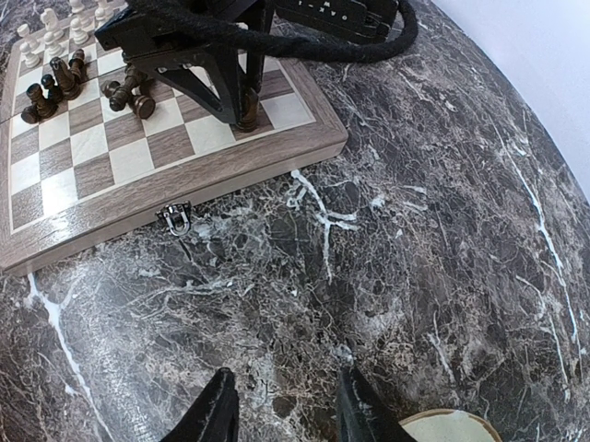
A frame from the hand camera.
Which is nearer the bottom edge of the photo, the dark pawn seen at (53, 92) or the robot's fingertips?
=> The robot's fingertips.
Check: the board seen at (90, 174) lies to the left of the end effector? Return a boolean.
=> True
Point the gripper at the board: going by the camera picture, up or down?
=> Up.
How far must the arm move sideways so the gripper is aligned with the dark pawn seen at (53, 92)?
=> Left: 19.9 cm.
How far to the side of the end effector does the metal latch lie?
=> Left: 7.9 cm.
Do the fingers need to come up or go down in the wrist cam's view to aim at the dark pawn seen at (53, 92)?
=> Up.
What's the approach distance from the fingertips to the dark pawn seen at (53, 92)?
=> 16.7 cm.
